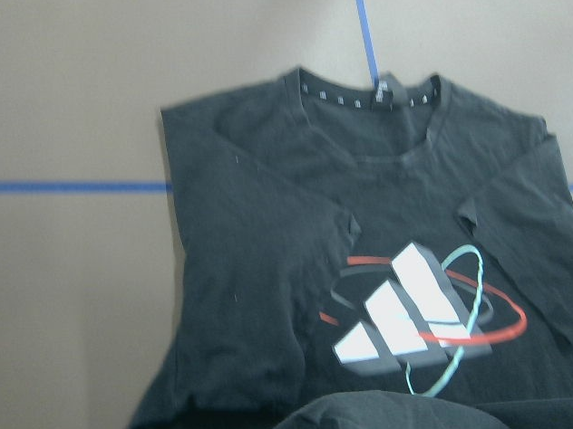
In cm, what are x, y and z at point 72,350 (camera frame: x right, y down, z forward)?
(-16.3, 10.4, 32.1)

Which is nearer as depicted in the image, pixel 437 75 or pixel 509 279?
pixel 509 279

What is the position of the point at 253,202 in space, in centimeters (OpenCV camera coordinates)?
(-3.1, -1.1, 39.4)

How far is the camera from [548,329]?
0.444 metres

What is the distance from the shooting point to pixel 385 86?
1.563 feet

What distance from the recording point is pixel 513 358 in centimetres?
42.2

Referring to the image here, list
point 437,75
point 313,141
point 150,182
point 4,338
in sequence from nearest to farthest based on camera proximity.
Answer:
point 4,338, point 150,182, point 313,141, point 437,75

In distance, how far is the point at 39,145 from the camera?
14.21 inches

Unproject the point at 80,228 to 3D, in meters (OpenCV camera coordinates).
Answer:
(-0.171, 0.012, 0.349)

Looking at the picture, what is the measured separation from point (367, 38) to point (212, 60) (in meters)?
0.193

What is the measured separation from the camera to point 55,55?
15.33 inches

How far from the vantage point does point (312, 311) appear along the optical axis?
1.236ft

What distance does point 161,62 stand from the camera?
41.8 cm

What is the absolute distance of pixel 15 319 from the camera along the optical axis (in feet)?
1.041

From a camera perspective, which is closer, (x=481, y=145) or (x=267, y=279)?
(x=267, y=279)

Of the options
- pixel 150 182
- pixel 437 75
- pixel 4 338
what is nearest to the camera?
pixel 4 338

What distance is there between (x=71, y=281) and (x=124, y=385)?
0.092 metres

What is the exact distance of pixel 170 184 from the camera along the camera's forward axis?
1.254 feet

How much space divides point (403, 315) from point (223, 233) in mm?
187

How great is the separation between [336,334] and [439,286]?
122mm

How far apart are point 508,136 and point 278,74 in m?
0.289

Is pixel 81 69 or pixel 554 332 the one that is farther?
pixel 554 332

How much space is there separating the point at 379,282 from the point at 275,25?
0.302 m
